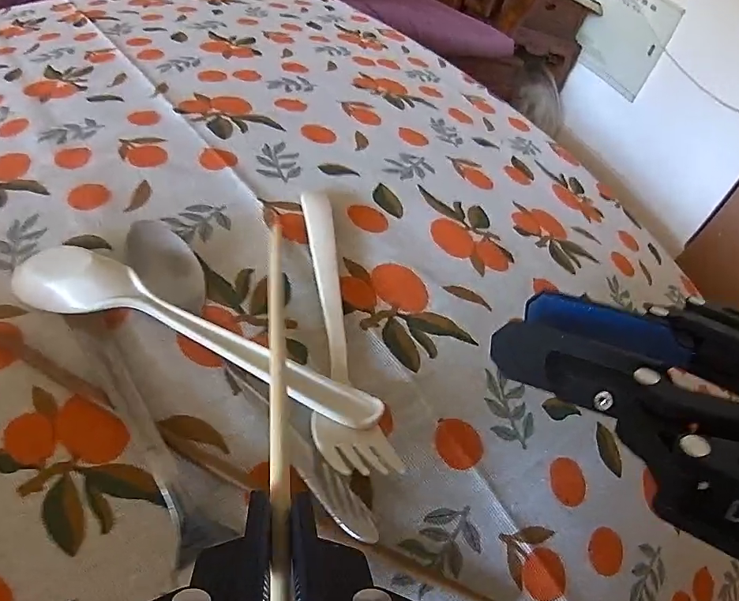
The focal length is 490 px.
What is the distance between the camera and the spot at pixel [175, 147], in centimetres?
23 cm

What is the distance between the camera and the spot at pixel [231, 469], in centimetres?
14 cm

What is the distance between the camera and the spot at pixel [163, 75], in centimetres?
29 cm

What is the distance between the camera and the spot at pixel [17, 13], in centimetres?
35 cm

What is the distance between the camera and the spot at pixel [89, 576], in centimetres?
10 cm

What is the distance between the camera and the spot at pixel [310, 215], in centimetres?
22 cm

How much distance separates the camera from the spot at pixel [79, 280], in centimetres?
15 cm

